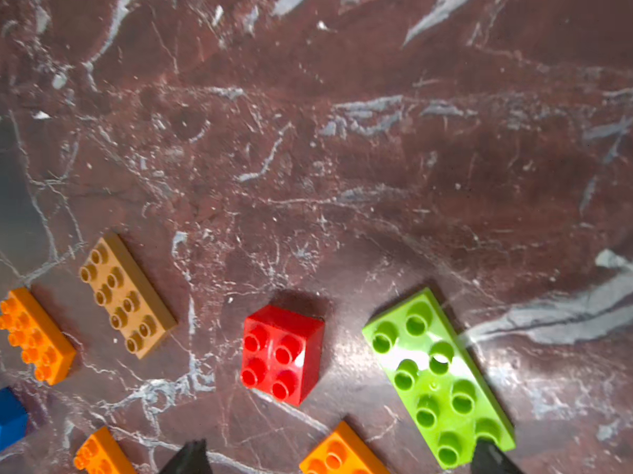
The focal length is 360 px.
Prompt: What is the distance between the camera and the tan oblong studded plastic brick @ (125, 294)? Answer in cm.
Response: I'd estimate 20.4 cm.

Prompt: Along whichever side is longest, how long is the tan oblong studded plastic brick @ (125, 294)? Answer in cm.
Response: It's about 6.4 cm long.

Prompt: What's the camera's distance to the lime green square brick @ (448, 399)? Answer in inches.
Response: I'd estimate 5.6 in.

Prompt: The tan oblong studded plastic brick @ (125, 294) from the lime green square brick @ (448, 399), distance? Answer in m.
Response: Close to 0.180 m.

